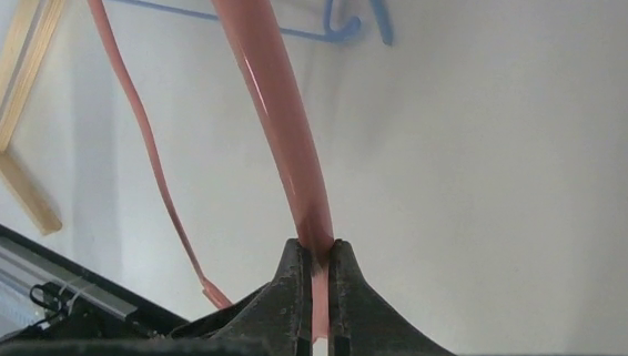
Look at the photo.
In this image, the depth of the spot at pixel column 444, row 34 is roughly 349 millimeters.
In this image, the depth of the spot at pixel column 48, row 111 is roughly 594 millimeters.
In this image, the depth of the spot at pixel column 426, row 227 is roughly 391 millimeters.
The distance between the lens and the spot at pixel column 158, row 97 is 501 millimeters.
In camera coordinates, the spot at pixel column 454, row 164 has a depth of 367 millimeters.
From the lens, the spot at pixel column 438, row 318 is about 405 millimeters away.
The depth of the spot at pixel column 22, row 186 is 643 millimeters.
The actual distance between the spot at pixel column 22, row 186 and the spot at pixel column 48, row 111 is close to 123 millimeters.
